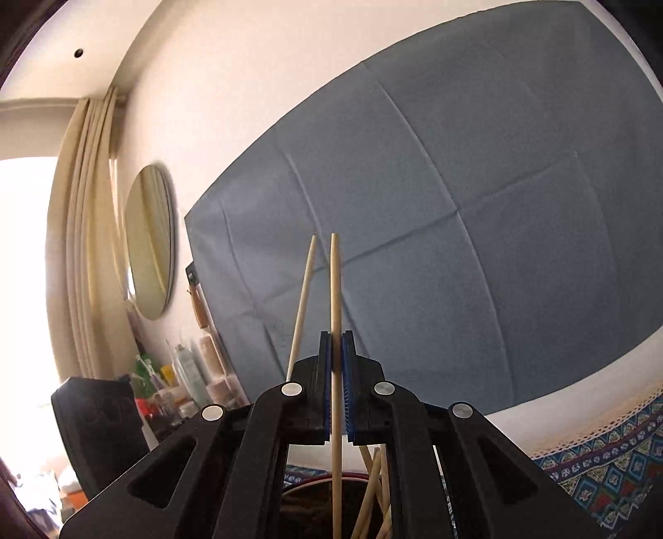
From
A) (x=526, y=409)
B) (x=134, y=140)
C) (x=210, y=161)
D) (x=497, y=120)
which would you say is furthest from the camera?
(x=134, y=140)

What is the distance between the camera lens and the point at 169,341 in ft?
2.42

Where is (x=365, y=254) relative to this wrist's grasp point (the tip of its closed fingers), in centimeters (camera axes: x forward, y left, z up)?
(23.7, -4.9, 6.8)

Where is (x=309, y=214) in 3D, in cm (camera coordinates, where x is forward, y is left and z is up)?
(40.8, 3.5, 10.1)

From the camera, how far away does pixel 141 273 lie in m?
0.83

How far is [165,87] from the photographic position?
0.66m

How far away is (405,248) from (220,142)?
0.49 meters

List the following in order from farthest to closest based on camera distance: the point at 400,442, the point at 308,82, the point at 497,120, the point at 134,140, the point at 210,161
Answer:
the point at 134,140
the point at 210,161
the point at 308,82
the point at 497,120
the point at 400,442

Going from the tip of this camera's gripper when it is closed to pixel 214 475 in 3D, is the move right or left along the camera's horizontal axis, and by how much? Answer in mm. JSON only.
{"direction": "left", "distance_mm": 33}

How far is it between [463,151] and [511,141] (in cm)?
7.6

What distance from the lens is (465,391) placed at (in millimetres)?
314

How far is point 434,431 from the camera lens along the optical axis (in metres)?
0.07

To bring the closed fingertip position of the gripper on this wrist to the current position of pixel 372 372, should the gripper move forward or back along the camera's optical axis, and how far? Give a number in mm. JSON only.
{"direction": "back", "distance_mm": 36}

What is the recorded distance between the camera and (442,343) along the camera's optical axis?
32.5 centimetres

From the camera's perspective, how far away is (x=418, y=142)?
1.000 ft

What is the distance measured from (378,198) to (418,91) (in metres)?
0.18

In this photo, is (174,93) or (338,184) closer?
(338,184)

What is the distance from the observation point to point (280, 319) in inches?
18.44

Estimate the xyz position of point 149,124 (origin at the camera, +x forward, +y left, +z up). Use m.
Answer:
(0.730, 0.771, 0.646)

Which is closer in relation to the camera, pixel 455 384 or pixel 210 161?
pixel 455 384

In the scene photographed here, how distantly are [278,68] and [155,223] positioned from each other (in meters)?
0.62

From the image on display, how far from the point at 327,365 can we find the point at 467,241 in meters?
0.27

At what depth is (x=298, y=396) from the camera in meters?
0.08

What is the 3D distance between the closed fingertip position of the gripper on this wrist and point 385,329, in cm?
25.3

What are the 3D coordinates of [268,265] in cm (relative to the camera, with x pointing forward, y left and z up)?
(46.7, 11.7, 1.9)

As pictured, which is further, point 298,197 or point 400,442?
point 298,197

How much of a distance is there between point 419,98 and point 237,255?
17.68 inches
